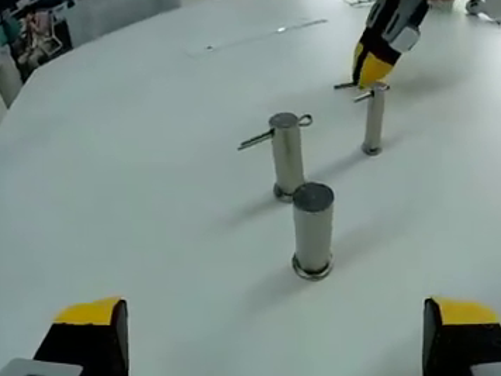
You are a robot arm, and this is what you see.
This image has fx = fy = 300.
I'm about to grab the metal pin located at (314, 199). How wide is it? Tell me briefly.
Close to 1.8 cm.
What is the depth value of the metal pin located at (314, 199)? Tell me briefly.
13.6 cm.
